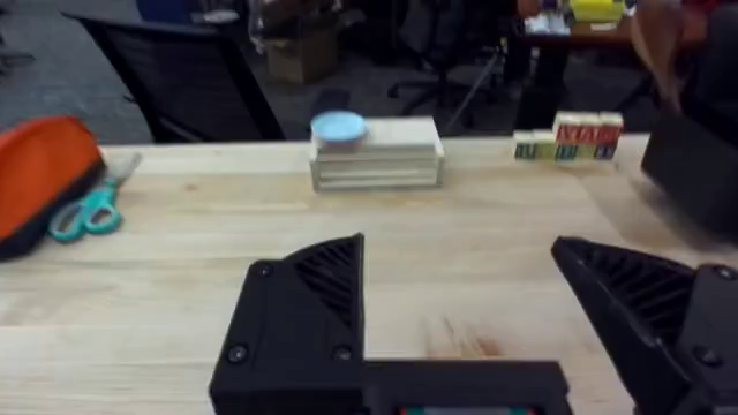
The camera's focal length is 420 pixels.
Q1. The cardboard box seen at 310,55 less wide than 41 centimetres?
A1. Yes

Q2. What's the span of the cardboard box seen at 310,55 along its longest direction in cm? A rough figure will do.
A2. 52 centimetres

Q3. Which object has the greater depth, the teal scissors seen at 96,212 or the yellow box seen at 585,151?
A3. The yellow box

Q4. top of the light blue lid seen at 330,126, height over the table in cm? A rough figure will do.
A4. 7 centimetres

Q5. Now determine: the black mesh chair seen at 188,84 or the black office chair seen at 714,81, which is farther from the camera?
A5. The black office chair

